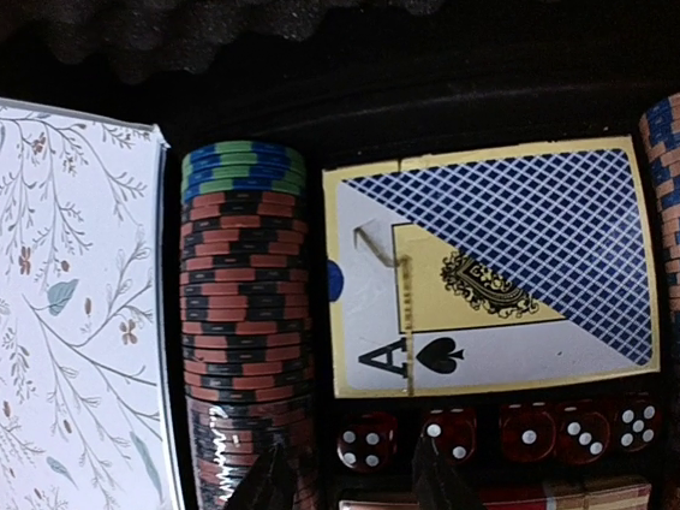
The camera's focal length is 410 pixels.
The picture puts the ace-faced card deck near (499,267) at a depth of four inches.
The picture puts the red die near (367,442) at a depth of four inches.
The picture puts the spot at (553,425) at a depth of four inches.
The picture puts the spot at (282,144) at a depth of four inches.
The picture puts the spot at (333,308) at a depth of four inches.
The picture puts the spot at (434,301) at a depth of four inches.
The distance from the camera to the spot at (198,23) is four inches.
